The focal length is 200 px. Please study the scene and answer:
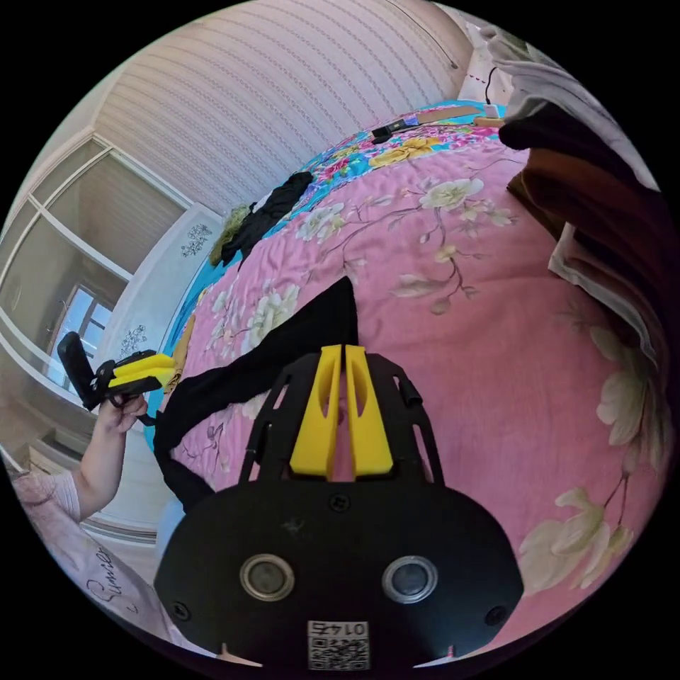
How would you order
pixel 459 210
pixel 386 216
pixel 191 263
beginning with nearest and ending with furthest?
pixel 459 210 < pixel 386 216 < pixel 191 263

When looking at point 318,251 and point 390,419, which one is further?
point 318,251

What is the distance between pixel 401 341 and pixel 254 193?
2.047 metres

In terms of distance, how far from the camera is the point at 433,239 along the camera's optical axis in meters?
0.213

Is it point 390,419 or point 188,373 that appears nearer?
point 390,419

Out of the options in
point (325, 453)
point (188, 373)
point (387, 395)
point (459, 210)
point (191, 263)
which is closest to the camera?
point (325, 453)

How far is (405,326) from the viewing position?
0.189 m

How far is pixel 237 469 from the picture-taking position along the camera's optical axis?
9.84 inches

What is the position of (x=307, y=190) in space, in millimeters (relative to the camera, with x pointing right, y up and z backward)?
(-147, 654, -666)

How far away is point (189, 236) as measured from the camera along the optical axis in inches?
50.86

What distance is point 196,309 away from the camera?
0.845 m

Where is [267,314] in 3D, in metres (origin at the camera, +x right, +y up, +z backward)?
(-0.147, 0.068, -0.370)

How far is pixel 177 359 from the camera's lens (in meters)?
0.707

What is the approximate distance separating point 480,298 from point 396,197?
0.840 ft

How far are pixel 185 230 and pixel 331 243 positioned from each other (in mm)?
1887

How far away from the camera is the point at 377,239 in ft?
0.857

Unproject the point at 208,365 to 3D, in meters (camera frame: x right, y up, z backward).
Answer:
(-0.370, -0.045, -0.476)

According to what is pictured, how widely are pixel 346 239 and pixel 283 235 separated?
0.278 meters

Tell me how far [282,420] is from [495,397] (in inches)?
5.78

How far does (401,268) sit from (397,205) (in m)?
0.152

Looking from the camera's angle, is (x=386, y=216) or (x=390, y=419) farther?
(x=386, y=216)

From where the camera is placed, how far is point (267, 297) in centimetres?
39.8

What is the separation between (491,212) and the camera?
0.569 feet
